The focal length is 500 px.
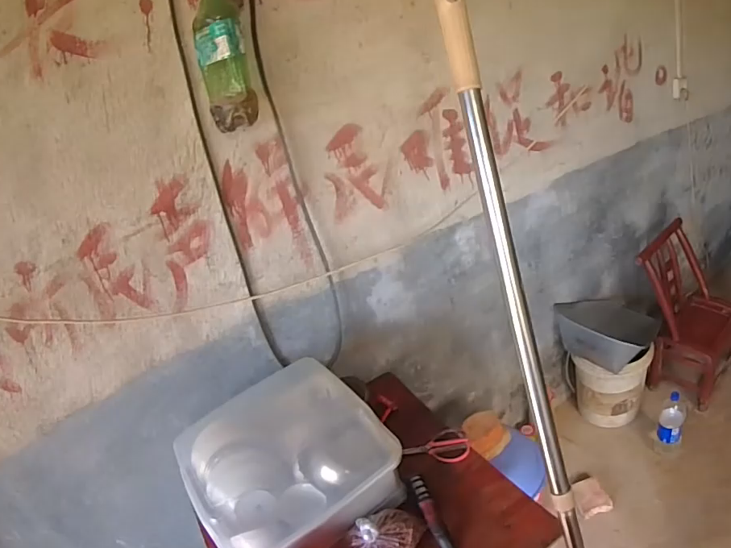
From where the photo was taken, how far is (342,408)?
1.009m

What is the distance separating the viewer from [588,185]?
5.120 feet

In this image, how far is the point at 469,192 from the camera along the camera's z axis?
1.332 meters

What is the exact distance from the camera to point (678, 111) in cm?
165.3

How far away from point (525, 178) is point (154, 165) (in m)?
1.034

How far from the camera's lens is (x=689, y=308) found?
5.475 ft

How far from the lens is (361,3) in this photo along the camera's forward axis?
1.052 m

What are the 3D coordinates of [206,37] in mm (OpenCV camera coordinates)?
(-380, -482, 949)

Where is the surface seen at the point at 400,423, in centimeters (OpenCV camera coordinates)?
(7.3, 38.0, 122.9)

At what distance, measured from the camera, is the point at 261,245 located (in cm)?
113.5

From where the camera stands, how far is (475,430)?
4.146 feet

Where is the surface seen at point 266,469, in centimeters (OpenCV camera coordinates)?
(-23.1, 39.6, 96.9)

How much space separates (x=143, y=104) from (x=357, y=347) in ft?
2.682

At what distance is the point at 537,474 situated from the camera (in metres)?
1.264
